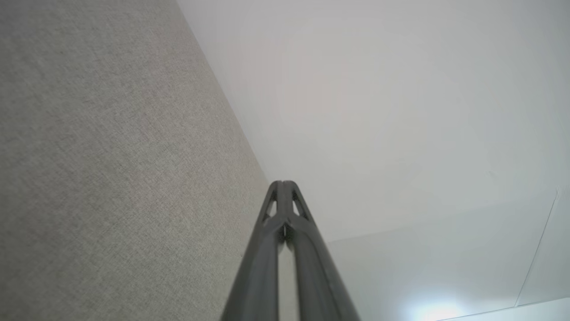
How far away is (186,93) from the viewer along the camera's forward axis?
28.5 cm

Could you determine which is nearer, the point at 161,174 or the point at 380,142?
the point at 161,174

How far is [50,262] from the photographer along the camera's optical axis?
0.389 feet

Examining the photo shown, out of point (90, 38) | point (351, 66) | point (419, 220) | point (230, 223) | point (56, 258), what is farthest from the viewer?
point (419, 220)

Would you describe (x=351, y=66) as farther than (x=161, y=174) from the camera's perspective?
Yes

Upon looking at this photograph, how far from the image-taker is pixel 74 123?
5.86 inches

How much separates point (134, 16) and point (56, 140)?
176 mm

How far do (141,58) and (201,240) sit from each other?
0.662 feet

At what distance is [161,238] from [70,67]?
0.151m

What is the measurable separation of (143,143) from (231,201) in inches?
5.55

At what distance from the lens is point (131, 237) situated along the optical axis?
16.5 centimetres

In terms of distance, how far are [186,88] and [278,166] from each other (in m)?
0.451

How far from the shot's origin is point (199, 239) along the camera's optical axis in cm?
22.7

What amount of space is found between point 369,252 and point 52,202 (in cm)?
98.9

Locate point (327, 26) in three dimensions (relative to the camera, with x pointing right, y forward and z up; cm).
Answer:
(9.9, 49.2, 28.5)

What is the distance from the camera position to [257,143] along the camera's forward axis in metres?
0.668

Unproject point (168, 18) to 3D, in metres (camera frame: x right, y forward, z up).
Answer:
(-0.162, 0.303, 0.190)

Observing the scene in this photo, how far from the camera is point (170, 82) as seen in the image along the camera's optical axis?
0.856 ft

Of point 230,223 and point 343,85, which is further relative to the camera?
point 343,85

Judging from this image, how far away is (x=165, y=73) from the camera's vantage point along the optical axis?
25.8cm

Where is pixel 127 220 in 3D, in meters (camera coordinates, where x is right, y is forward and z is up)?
(-0.119, 0.165, -0.051)

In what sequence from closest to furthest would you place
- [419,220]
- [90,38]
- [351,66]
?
[90,38] < [351,66] < [419,220]

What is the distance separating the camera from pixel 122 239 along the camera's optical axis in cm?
15.9
